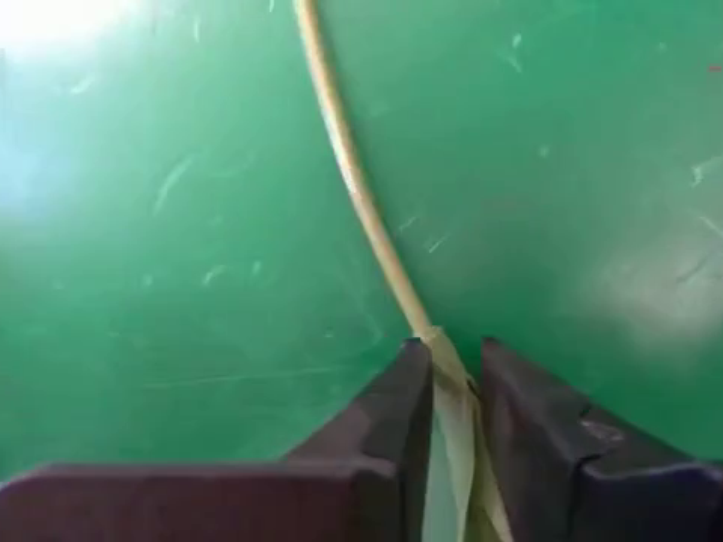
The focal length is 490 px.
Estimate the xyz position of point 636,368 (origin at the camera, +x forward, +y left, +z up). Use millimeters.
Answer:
(101, -60, -21)

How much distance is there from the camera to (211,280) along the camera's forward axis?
133 mm

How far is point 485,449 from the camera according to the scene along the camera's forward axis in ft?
0.324

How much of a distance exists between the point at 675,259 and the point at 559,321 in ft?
0.093

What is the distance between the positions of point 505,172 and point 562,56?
0.028 meters

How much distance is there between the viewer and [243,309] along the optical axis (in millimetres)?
131

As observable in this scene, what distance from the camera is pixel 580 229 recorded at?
0.346 ft

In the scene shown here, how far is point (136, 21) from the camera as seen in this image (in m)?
0.137

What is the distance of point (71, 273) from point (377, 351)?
0.092 meters

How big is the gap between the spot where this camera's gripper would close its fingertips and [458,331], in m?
0.006

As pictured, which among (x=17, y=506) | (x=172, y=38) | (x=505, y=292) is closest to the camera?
(x=17, y=506)

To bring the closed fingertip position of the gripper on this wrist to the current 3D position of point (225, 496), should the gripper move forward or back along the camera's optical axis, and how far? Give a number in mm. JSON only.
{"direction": "back", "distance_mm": 72}

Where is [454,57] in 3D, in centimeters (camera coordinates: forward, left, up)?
(11.2, -2.2, 5.0)

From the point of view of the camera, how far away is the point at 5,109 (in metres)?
0.151

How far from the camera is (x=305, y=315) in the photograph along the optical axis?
4.91 inches

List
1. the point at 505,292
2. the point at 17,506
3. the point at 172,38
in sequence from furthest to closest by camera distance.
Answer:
1. the point at 172,38
2. the point at 505,292
3. the point at 17,506

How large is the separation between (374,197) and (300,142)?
0.99 inches

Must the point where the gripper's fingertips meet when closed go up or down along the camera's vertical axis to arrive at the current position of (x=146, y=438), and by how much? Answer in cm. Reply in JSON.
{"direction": "down", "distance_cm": 2.6}

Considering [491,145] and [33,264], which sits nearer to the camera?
[491,145]

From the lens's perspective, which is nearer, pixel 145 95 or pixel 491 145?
pixel 491 145

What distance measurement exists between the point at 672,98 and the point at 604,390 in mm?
65

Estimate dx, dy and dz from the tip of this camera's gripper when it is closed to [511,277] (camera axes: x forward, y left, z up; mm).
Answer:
(2, -13, 19)

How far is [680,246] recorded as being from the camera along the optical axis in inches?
3.89

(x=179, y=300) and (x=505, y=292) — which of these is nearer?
(x=505, y=292)

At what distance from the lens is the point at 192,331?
0.135m

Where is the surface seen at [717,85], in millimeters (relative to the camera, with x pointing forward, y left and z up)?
(95, -75, 39)

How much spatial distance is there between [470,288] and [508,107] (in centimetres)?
4.2
